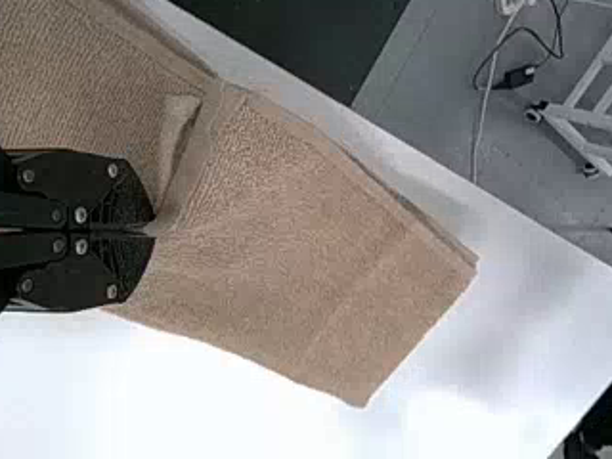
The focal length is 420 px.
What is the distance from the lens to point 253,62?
0.244 m

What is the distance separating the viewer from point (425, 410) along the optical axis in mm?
466

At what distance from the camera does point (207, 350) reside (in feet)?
1.037

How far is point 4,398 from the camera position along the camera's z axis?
27.0 centimetres

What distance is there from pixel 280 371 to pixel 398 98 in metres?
1.042

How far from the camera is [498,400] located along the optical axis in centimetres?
51.7

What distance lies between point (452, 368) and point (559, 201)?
1.513 metres

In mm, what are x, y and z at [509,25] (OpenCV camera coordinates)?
(605, -606, 1240)

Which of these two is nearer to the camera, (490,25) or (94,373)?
(94,373)

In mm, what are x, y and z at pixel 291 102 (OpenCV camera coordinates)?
(-9, -81, 263)

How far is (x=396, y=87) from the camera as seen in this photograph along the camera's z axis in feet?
3.906

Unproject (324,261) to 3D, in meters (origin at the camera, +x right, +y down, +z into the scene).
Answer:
(0.013, 0.023, 0.309)

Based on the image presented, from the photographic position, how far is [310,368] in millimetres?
350

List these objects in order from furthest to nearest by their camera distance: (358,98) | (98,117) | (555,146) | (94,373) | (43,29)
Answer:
(555,146) → (358,98) → (94,373) → (98,117) → (43,29)

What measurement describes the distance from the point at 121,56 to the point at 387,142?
0.182m

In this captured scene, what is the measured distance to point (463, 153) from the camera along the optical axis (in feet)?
4.540

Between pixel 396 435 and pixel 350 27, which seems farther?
pixel 350 27

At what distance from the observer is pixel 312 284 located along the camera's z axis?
317mm

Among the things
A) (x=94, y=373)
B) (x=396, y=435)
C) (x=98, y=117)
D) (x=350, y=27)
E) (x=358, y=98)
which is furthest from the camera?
(x=358, y=98)

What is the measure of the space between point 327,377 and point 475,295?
0.169m

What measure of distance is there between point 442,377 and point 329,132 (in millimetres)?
311

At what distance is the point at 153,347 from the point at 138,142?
0.495ft

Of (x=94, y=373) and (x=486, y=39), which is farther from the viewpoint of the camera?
(x=486, y=39)
